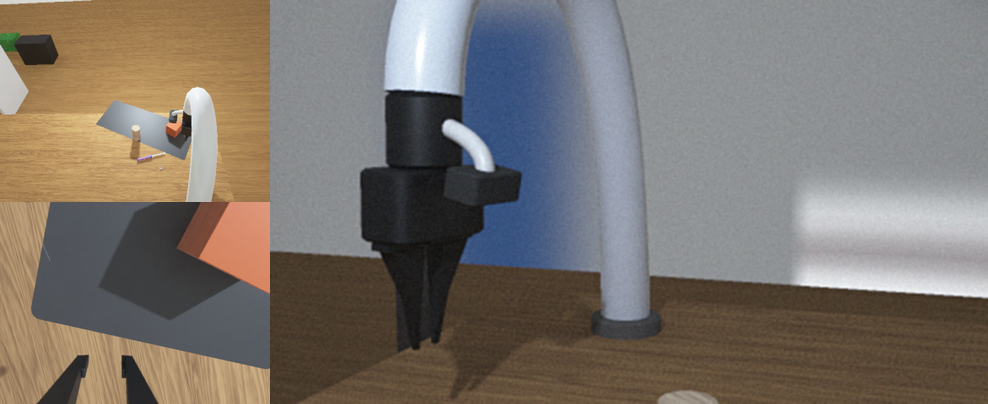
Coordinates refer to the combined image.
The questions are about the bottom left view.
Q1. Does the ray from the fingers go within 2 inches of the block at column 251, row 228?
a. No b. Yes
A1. a

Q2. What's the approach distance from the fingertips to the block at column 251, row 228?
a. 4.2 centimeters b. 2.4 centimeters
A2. b

